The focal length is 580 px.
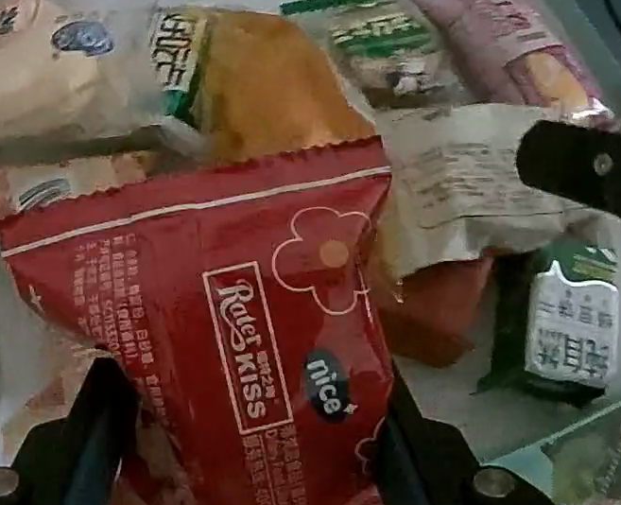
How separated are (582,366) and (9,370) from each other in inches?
7.77

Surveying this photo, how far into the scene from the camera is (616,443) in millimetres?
205

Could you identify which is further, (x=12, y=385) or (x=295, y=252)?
(x=12, y=385)

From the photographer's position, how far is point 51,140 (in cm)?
17.1

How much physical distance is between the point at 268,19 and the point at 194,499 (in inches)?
6.15

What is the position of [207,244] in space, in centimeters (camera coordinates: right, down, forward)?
(-1.7, -0.1, 9.3)

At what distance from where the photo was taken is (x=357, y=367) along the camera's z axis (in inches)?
3.78

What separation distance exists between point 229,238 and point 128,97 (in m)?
0.093

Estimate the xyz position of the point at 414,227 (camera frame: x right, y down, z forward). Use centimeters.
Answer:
(3.3, -0.8, 18.1)

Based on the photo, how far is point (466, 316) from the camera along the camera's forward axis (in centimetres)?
18.4

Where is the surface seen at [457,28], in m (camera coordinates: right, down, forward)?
(0.068, -0.098, 0.240)

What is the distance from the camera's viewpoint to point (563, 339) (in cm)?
18.8

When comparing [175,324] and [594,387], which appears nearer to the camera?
[175,324]

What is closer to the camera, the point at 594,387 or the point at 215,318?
the point at 215,318

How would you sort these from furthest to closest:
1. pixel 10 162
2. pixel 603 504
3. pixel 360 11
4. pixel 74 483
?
pixel 360 11 → pixel 603 504 → pixel 10 162 → pixel 74 483

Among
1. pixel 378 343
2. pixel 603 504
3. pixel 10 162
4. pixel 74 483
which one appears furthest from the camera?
pixel 603 504

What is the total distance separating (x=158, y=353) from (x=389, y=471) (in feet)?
0.145

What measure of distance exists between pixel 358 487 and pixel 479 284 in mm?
107

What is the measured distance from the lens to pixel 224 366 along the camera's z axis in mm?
90

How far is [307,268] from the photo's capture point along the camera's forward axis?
9.5 centimetres

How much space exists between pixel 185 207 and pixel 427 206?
0.339 ft

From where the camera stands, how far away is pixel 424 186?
0.606 feet

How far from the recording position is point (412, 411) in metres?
0.099
